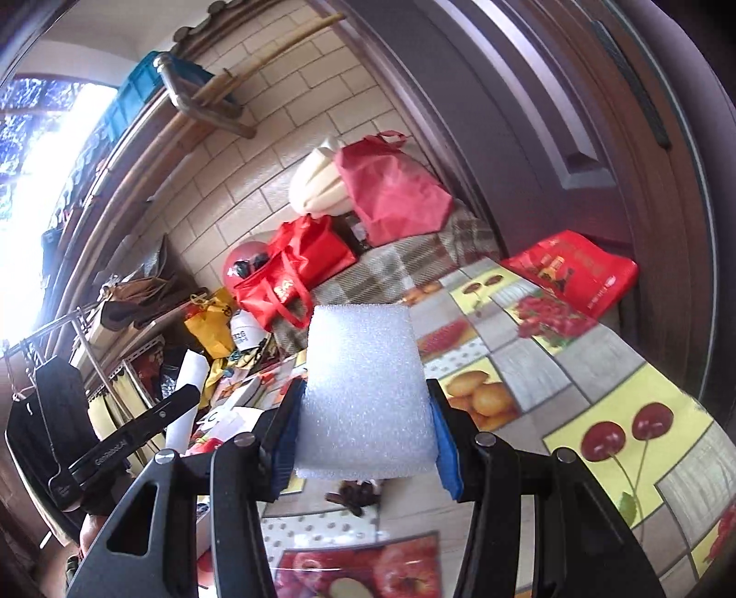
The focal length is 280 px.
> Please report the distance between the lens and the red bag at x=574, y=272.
about 19.7 inches
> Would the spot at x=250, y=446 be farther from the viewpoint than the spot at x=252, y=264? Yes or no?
no
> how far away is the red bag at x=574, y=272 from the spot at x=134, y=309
about 54.3 inches
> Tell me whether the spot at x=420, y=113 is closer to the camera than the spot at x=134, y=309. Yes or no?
yes
